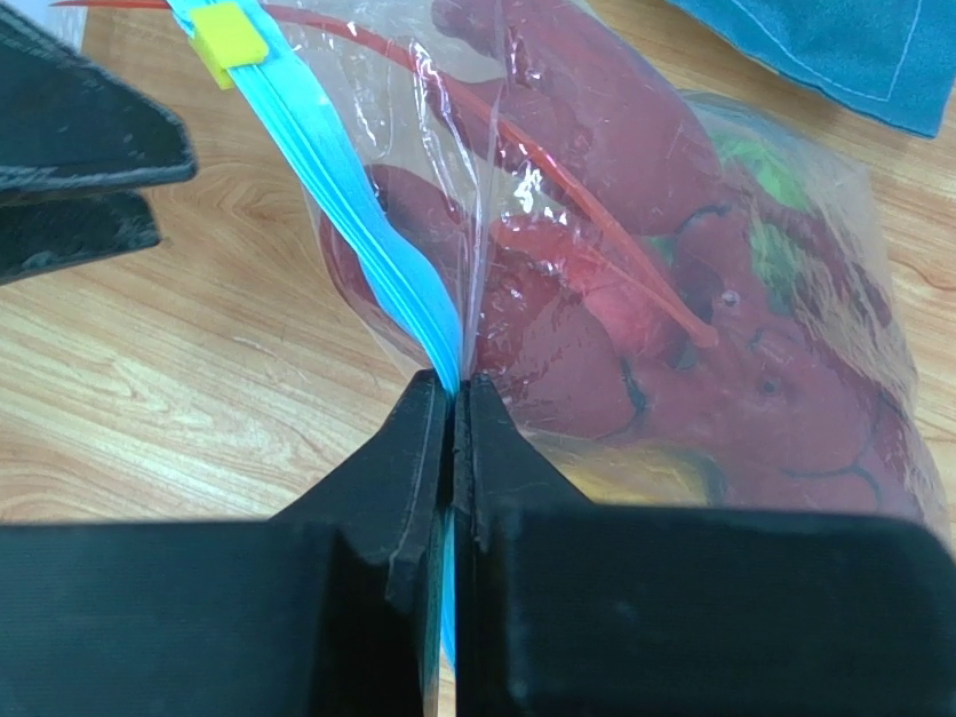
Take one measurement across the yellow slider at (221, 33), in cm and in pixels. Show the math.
Actual size ≈ 1.3 cm
Endpoints: (203, 6), (243, 66)
Size in pixels = sqrt((243 - 203)^2 + (66 - 6)^2) = 72 px
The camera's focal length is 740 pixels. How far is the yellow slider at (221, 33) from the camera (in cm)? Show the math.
Depth = focal length * actual size / size in pixels = 740 * 1.3 / 72 = 13.4 cm
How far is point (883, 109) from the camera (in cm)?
26.6
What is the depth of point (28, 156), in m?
0.12
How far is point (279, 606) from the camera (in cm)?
3.2
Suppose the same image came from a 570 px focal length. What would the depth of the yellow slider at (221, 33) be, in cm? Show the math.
Depth = focal length * actual size / size in pixels = 570 * 1.3 / 72 = 10.3 cm
